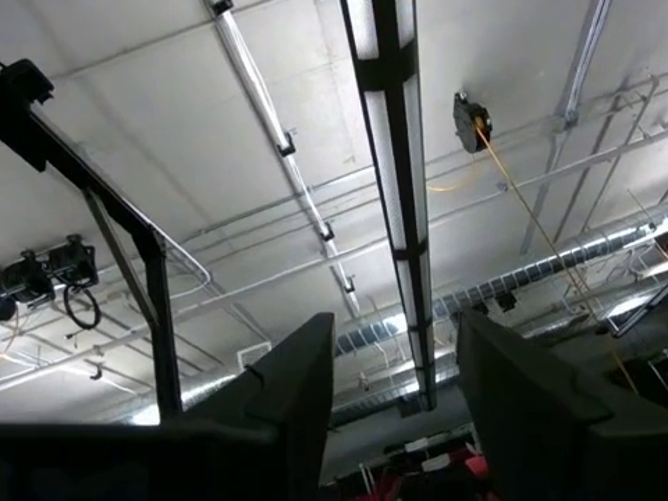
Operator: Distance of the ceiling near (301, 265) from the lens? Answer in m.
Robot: About 3.75 m.
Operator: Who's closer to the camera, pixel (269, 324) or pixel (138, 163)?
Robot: Pixel (138, 163) is nearer.
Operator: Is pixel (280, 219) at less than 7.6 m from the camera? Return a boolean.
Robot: True
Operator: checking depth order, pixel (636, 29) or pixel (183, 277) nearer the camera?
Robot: It's pixel (636, 29).
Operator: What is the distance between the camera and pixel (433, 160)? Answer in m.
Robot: Roughly 3.12 m.
